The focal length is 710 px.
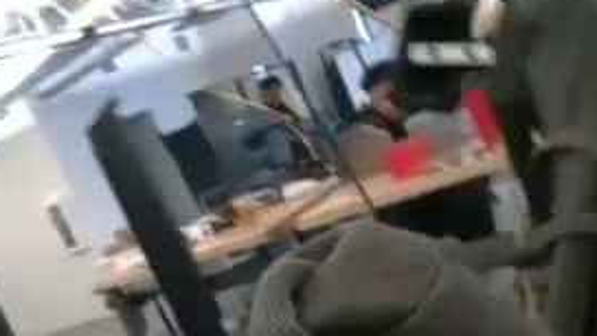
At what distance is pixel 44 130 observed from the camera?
4.826m

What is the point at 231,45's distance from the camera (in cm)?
507.4

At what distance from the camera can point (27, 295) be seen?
470.0 cm

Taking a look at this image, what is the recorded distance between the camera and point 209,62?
198.85 inches

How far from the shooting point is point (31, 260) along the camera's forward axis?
472.6 cm
